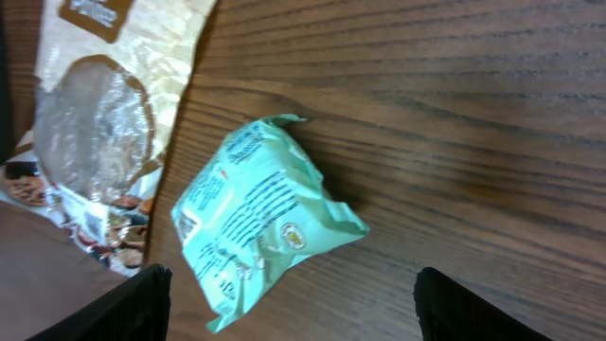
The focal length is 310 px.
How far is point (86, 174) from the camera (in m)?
0.206
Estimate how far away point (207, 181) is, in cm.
15.5
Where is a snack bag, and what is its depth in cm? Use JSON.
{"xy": [116, 50], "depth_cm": 18.2}
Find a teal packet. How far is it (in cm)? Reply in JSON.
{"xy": [259, 218], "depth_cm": 13.6}
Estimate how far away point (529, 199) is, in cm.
11.5
